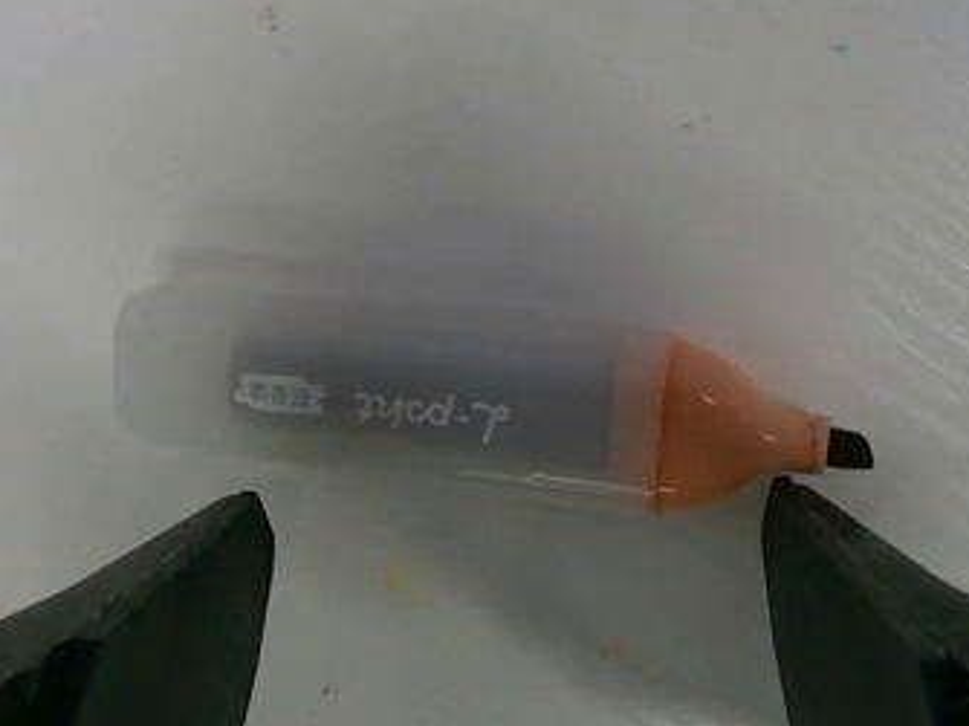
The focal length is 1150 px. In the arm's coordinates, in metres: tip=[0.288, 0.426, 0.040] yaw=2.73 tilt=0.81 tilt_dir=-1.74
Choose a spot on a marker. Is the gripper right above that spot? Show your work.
Marker: at (565, 409)
Where the gripper would land: (528, 504)
Error right in the image ≈ 0.005 m
Error up in the image ≈ 0.013 m
Image right, in the arm's axes = (cos(yaw), sin(yaw)) = (cos(2.73), sin(2.73)) = (-0.916, 0.400)
Image up, in the arm's axes = (-sin(yaw), cos(yaw)) = (-0.400, -0.916)
Move = error right × image right + error up × image up = 0.005 × (-0.916, 0.400) + 0.013 × (-0.400, -0.916) = (-0.010, -0.010) m
New position = tip + move = (0.288, 0.426) + (-0.010, -0.010) = (0.278, 0.416) m
Length of the move = √((-0.010)² + (-0.010)²) = 0.014 m
Lined up (within 0.02 m)? 0.014 < 0.02, so yes
